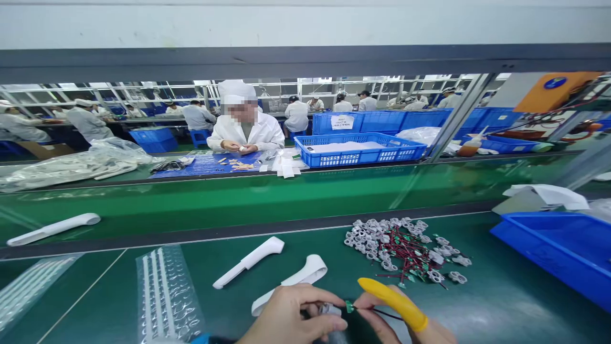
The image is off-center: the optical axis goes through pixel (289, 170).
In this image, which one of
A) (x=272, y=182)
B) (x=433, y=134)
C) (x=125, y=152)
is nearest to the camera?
(x=272, y=182)

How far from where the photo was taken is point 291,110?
286.7 centimetres

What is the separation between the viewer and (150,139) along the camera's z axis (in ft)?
8.898

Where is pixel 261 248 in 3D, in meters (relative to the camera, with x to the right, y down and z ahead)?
(-0.057, 0.208, 0.296)

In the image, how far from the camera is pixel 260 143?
936 mm

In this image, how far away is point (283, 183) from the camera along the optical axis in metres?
0.631

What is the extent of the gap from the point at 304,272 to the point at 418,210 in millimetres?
385

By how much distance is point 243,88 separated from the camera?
716 millimetres

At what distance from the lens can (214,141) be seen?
0.959m

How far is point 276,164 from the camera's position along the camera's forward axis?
720 millimetres

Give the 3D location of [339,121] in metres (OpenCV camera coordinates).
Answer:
(0.555, -0.720, 1.652)

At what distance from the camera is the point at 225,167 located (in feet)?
2.391

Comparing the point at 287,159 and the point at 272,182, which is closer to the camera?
the point at 272,182

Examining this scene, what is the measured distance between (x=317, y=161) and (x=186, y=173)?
61.5 cm

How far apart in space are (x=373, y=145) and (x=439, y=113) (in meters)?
1.587

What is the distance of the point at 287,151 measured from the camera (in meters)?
0.843

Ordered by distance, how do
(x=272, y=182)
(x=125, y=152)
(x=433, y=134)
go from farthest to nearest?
(x=433, y=134) > (x=125, y=152) > (x=272, y=182)

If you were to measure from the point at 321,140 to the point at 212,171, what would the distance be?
697mm

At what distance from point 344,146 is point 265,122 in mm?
542

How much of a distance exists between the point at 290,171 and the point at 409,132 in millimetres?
761

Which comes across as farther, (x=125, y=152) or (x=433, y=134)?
(x=433, y=134)

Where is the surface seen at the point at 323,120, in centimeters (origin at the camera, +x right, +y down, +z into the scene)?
(37.9, -76.3, 169.1)
